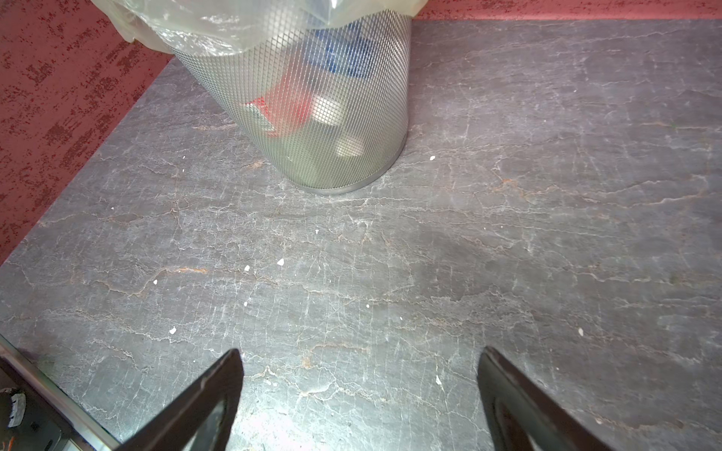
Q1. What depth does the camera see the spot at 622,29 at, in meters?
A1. 0.363 m.

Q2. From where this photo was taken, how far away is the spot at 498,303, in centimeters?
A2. 26.1 cm.

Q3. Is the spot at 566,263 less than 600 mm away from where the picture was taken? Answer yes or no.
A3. Yes.

